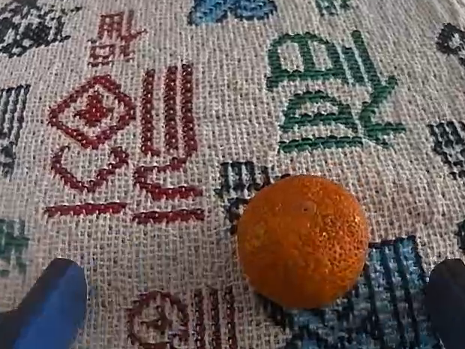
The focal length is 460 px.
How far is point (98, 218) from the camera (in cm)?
13.0
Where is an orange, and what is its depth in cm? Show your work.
Pixel: (301, 233)
Edge pixels: (303, 176), (303, 308)
Size in the image = 308 − 176 = 132 px
True size ≈ 3.2 cm
Depth = focal length × true size ÷ size in the image = 460 × 3.2 ÷ 132 = 11.2 cm
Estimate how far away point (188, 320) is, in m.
0.11
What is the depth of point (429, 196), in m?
0.13
